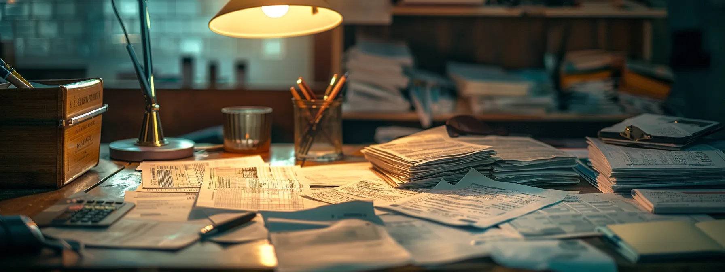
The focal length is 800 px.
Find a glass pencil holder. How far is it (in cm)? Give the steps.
Pixel: (317, 130)
Edge pixels: (314, 99), (320, 161)
Size in the image = √((320 − 314)² + (161 − 99)²) = 62 px
True size ≈ 11.6 cm
Distance from the camera = focal length × true size ÷ size in the image = 800 × 11.6 ÷ 62 = 149.7 cm
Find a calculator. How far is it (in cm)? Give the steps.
Pixel: (83, 212)
Edge pixels: (33, 217), (135, 205)
Size in the image = √((135 − 33)² + (217 − 205)²) = 103 px
True size ≈ 13.8 cm
Distance from the camera = focal length × true size ÷ size in the image = 800 × 13.8 ÷ 103 = 107.2 cm
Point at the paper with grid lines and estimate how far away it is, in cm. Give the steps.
Pixel: (188, 171)
Edge pixels: (141, 178), (261, 160)
Size in the image = √((261 − 141)² + (178 − 160)²) = 121 px
True size ≈ 20.3 cm
Distance from the camera = focal length × true size ÷ size in the image = 800 × 20.3 ÷ 121 = 134.2 cm
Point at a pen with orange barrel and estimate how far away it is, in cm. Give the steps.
Pixel: (321, 112)
Edge pixels: (302, 153), (346, 73)
Size in the image = √((346 − 302)² + (153 − 73)²) = 91 px
True size ≈ 16.7 cm
Distance from the camera = focal length × true size ÷ size in the image = 800 × 16.7 ÷ 91 = 146.8 cm
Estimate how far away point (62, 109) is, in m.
1.212
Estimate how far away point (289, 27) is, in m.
1.506
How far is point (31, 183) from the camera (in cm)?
122.0
